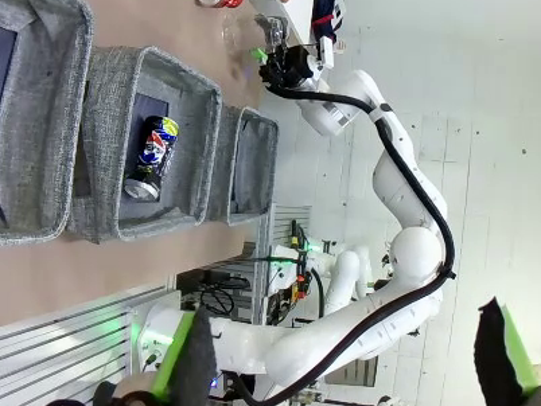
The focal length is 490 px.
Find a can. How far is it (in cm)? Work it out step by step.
Position in the image: (143, 184)
Edges: (138, 201), (163, 117)
Apparent size = √((163 - 138)² + (201 - 117)²) = 88 px
True size ≈ 12.2 cm
Depth = focal length · true size / apparent size = 490 · 12.2 / 88 = 67.9 cm
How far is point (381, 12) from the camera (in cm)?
332.4
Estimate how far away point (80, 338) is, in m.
0.771
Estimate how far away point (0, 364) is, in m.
0.561
